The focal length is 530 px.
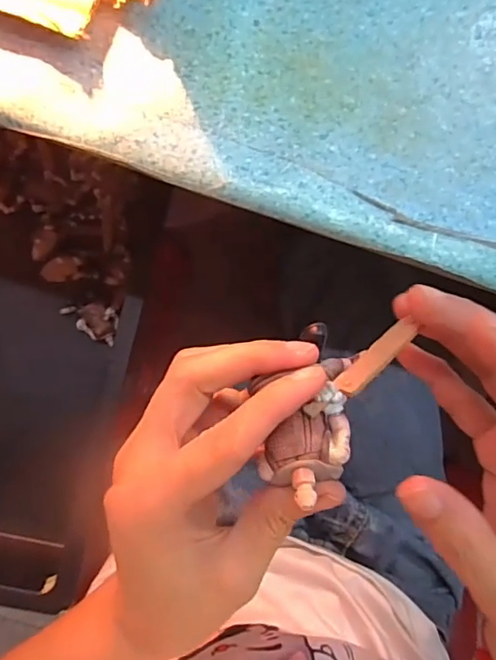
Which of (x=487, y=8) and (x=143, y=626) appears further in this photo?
(x=487, y=8)

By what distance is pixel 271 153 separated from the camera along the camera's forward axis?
258mm

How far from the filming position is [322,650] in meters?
0.316

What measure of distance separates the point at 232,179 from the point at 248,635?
10.52 inches

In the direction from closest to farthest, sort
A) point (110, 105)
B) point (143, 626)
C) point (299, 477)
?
point (299, 477) → point (143, 626) → point (110, 105)

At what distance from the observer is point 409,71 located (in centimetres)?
26.4

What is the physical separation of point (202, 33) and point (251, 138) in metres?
0.054

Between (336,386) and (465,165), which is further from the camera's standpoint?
(465,165)

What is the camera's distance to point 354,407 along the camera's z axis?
0.447 metres

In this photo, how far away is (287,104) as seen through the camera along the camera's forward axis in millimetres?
258

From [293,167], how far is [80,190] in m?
0.336

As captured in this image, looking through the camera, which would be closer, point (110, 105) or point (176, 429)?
point (176, 429)

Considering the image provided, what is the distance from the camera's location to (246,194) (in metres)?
0.257

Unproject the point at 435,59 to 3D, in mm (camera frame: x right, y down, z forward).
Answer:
(94, -136, 266)

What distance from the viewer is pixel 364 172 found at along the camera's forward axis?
26.2 centimetres

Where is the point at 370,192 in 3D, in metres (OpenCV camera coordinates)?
(0.061, -0.068, 0.262)

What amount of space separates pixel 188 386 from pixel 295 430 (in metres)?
0.040

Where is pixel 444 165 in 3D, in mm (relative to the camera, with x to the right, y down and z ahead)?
(99, -83, 267)

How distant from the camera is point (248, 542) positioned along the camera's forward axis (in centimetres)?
18.4

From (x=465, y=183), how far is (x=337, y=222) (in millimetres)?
70

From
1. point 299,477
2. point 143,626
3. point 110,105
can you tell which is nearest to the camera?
point 299,477

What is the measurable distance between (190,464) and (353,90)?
0.199 metres

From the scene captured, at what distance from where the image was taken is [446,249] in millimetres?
267
